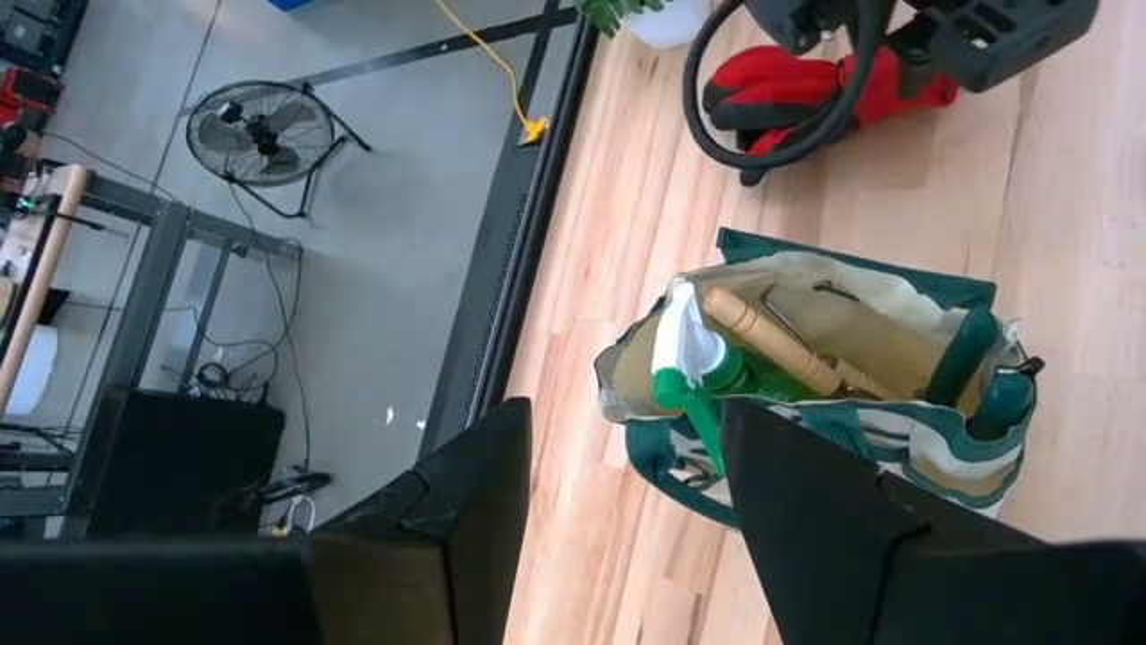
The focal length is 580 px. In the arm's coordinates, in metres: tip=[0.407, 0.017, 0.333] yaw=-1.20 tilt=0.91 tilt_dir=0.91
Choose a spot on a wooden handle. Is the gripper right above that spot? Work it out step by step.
Wooden handle: pixel (726, 307)
Going straight down, the gripper lands at: (890, 525)
Offset right in the image ~ -0.032 m
Offset up in the image ~ 0.093 m
Image right, in the arm's axes = (cos(yaw), sin(yaw)) = (cos(-1.20), sin(-1.20)) = (0.362, -0.932)
Image up, in the arm's axes = (-sin(yaw), cos(yaw)) = (0.932, 0.362)
Move = offset right * image right + offset up * image up = -0.032 * (0.362, -0.932) + 0.093 * (0.932, 0.362) = (0.075, 0.063) m
Target = tip + move = (0.407, 0.017) + (0.075, 0.063) = (0.482, 0.080) m
Length of the move = sqrt(0.075**2 + 0.063**2) = 0.098 m
Lined up (within 0.02 m)? 0.098 >= 0.02, so no
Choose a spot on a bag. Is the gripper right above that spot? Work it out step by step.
Bag: pixel (889, 316)
Going straight down, the gripper lands at: (890, 525)
Offset right in the image ~ 0.034 m
Offset up in the image ~ 0.088 m
Image right, in the arm's axes = (cos(yaw), sin(yaw)) = (cos(-1.20), sin(-1.20)) = (0.362, -0.932)
Image up, in the arm's axes = (-sin(yaw), cos(yaw)) = (0.932, 0.362)
Move = offset right * image right + offset up * image up = 0.034 * (0.362, -0.932) + 0.088 * (0.932, 0.362) = (0.094, 0.000) m
Target = tip + move = (0.407, 0.017) + (0.094, 0.000) = (0.501, 0.017) m
Length of the move = sqrt(0.094**2 + 0.000**2) = 0.094 m
Lined up (within 0.02 m)? 0.094 >= 0.02, so no
